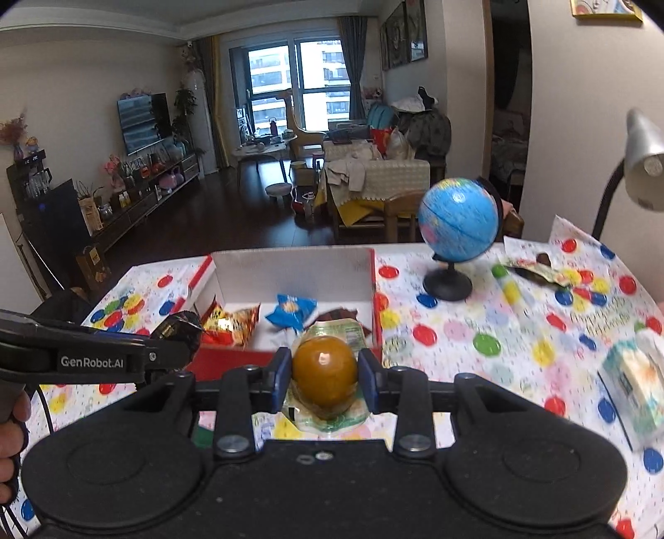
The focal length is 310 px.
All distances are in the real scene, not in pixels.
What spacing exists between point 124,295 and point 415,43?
2801 millimetres

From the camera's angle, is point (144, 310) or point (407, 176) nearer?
point (144, 310)

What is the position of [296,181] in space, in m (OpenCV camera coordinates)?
(-0.319, -1.088, 3.213)

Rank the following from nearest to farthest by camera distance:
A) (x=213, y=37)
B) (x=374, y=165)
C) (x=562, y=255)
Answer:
(x=562, y=255), (x=374, y=165), (x=213, y=37)

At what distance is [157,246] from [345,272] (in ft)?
8.36

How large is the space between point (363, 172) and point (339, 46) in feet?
11.32

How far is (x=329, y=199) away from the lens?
2.10m

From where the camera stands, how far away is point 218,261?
513mm

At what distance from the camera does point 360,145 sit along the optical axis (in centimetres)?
217.5

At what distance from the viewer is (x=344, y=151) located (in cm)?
243.8

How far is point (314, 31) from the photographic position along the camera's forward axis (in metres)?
3.56

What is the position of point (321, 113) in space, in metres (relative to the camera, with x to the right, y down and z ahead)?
(-0.081, -2.688, 4.411)

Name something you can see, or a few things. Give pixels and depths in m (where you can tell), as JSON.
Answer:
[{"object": "packaged brown egg", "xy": [325, 368], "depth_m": 0.129}, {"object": "tissue pack", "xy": [635, 381]}]

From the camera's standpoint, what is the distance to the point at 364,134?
2.61 metres

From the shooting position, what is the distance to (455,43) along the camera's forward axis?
143.4 cm

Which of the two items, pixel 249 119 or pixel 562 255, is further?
pixel 249 119

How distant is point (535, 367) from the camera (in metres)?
0.37

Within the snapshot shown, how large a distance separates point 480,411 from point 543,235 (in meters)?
1.20
